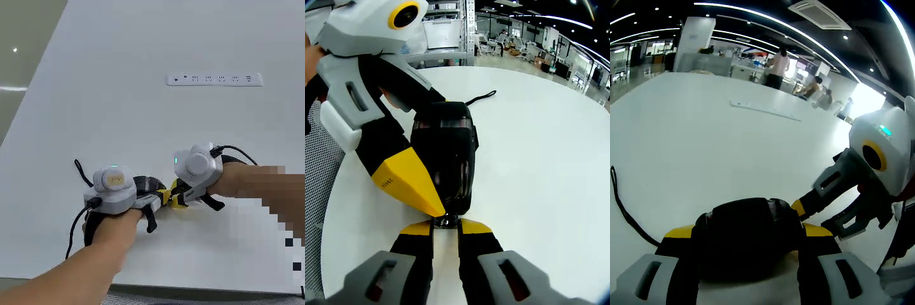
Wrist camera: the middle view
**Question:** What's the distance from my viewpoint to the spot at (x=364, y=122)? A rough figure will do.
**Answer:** It's about 5 centimetres away.

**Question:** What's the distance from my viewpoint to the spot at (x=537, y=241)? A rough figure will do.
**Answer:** It's about 10 centimetres away.

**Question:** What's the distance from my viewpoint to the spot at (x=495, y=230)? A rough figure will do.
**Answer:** It's about 12 centimetres away.

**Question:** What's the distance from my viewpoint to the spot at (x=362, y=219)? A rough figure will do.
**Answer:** It's about 11 centimetres away.

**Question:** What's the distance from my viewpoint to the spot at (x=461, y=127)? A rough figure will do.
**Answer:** It's about 9 centimetres away.

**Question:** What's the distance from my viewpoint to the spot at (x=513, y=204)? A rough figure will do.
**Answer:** It's about 13 centimetres away.

